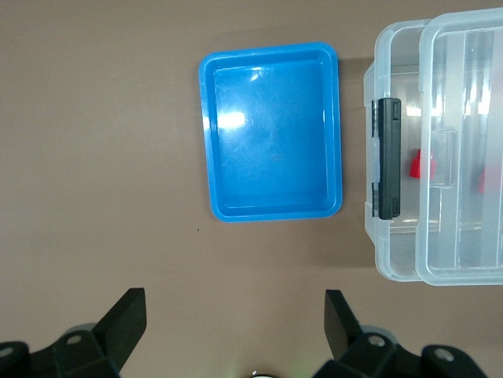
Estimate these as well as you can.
**What's the offset between my fingertips and the black latch located at (387, 124), per axis of my own frame? Use a full sentence.**
For the tool tip to get to the black latch located at (387, 124), move it 20.0 cm right, 13.6 cm up and 28.3 cm forward.

